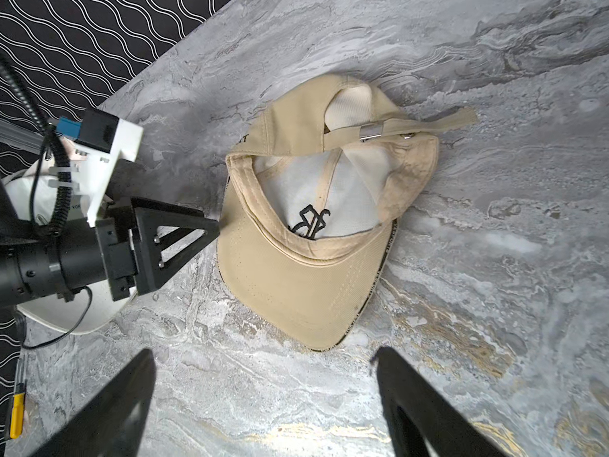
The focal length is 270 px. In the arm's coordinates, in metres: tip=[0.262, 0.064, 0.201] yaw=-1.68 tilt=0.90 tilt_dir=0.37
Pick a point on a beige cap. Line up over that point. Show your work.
Beige cap: pixel (332, 162)
Where the gripper would land: (373, 325)
Gap right in the image ≈ -0.026 m
Gap up in the image ≈ 0.163 m
Image right, in the arm's axes = (cos(yaw), sin(yaw)) = (cos(-1.68), sin(-1.68)) = (-0.109, -0.994)
Image up, in the arm's axes = (-sin(yaw), cos(yaw)) = (0.994, -0.109)
Move = gap right · image right + gap up · image up = -0.026 · (-0.109, -0.994) + 0.163 · (0.994, -0.109) = (0.165, 0.008) m
Goal = tip + move = (0.262, 0.064) + (0.165, 0.008) = (0.427, 0.072) m
Distance to move = √(0.165² + 0.008²) = 0.165 m
Already lined up (within 0.02 m)? 0.165 ≥ 0.02, so no
